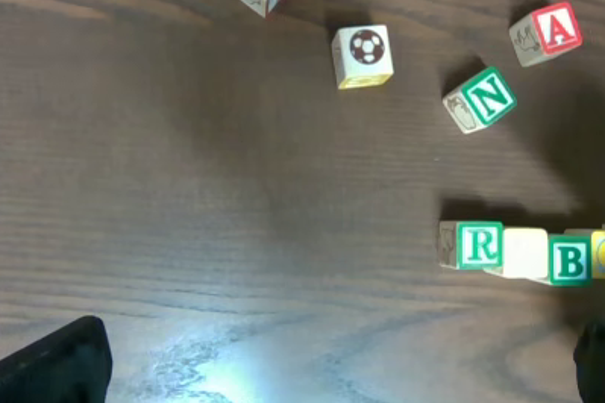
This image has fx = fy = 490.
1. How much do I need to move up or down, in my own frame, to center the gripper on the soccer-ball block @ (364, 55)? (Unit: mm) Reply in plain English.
To bring the jaws onto the soccer-ball block @ (364, 55) vertically in the wrist view, the gripper should travel 6 mm up.
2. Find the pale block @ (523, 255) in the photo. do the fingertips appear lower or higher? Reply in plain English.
The fingertips are lower in the photo.
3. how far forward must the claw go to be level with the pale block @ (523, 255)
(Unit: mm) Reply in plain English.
The approach depth from the fingertips to the pale block @ (523, 255) is about 178 mm.
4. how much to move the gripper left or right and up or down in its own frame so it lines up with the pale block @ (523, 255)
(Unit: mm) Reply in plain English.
The sideways and vertical offset from the gripper's axis to the pale block @ (523, 255) is 114 mm right and 105 mm down.
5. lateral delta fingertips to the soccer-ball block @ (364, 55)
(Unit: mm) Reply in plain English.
To line the gripper up with the soccer-ball block @ (364, 55), it needs to move 16 mm right.
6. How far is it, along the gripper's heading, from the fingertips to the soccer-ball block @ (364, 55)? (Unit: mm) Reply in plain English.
The forward distance from the fingertips along the approach axis to the soccer-ball block @ (364, 55) is 224 mm.
